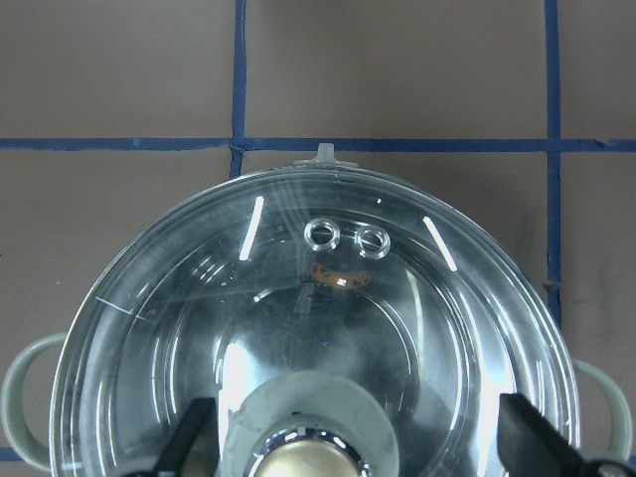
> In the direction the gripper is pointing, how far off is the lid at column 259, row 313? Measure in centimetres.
14.2 centimetres
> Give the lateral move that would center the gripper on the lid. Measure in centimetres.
Left 5.2 centimetres
